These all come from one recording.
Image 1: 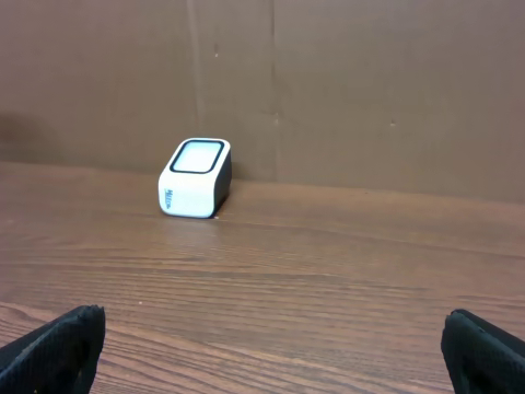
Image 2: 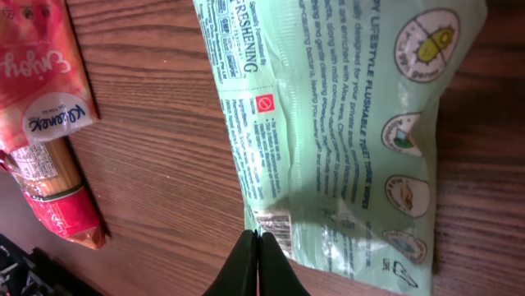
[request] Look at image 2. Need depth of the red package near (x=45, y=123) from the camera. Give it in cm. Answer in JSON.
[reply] {"answer_cm": 14.8}
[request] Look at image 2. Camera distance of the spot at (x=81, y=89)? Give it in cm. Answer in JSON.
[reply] {"answer_cm": 16.0}
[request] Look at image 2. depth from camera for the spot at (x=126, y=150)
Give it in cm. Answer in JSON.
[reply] {"answer_cm": 17.7}
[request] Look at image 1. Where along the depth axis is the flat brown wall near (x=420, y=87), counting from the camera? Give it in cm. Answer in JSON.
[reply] {"answer_cm": 52.6}
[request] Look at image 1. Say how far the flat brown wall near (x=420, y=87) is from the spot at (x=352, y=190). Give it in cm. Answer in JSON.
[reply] {"answer_cm": 19.4}
